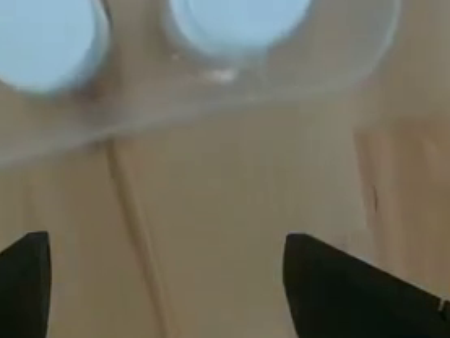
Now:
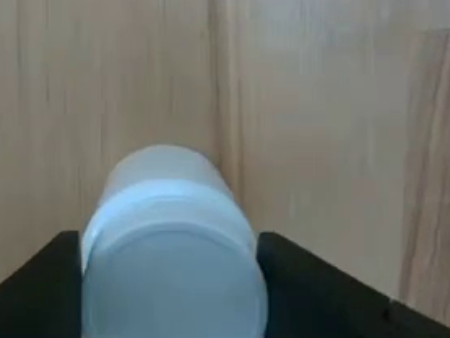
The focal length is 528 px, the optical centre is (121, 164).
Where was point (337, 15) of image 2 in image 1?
[225, 259]
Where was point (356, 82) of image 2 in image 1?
[247, 296]
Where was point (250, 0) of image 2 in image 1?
[168, 259]
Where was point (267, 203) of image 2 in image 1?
out of view
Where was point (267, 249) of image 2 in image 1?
on the gripper
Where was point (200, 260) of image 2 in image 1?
out of view
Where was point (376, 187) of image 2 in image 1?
out of view
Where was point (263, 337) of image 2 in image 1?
on the gripper
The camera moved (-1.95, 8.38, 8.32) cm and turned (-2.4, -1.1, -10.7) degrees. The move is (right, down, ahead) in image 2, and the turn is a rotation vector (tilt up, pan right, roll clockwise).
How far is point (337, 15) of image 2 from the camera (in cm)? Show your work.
In image 1: (225, 259)
Lens distortion: small
Without the rotation = (225, 259) rotated by (2.4, 1.1, 10.7) degrees = (217, 255)
Disparity in y = 255 − 15 = 240 px
Pixels from centre = 255 − 164 = 91 px
Depth = (focal length × move down − pixels from centre × move ahead) / disparity = (528 × 8.38 − 91 × 8.32) / 240 = (4424.64 − 757.12) / 240 = 3667.52 / 240 = 15.3 cm
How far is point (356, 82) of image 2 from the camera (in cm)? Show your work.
In image 1: (247, 296)
Lens distortion: small
Without the rotation = (247, 296) rotated by (2.4, 1.1, 10.7) degrees = (232, 295)
Disparity in y = 295 − 82 = 213 px
Pixels from centre = 295 − 164 = 131 px
Depth = (focal length × move down − pixels from centre × move ahead) / disparity = (528 × 8.38 − 131 × 8.32) / 213 = (4424.64 − 1089.92) / 213 = 3334.72 / 213 = 15.7 cm
